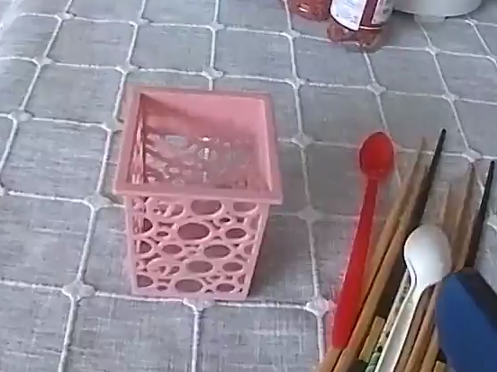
Query: In the robot's view, is the pink perforated utensil basket @ x=198, y=228 narrower than 0.06 metres? (yes/no)
Result: no
Query: Toward the white spoon @ x=429, y=249, does the red spoon @ x=378, y=155 need to move up or down in the image?
Result: down
Query: With the camera as the reference point, is the pink perforated utensil basket @ x=198, y=228 farther or closer than the red spoon @ x=378, y=155?
Result: closer
Query: Moving the red spoon @ x=378, y=155 horizontally to reach the pink perforated utensil basket @ x=198, y=228: right or left?
Result: left
Query: In the wrist camera image, does the white spoon @ x=429, y=249 need to be moved right or left to be at the pink perforated utensil basket @ x=198, y=228?
Result: left
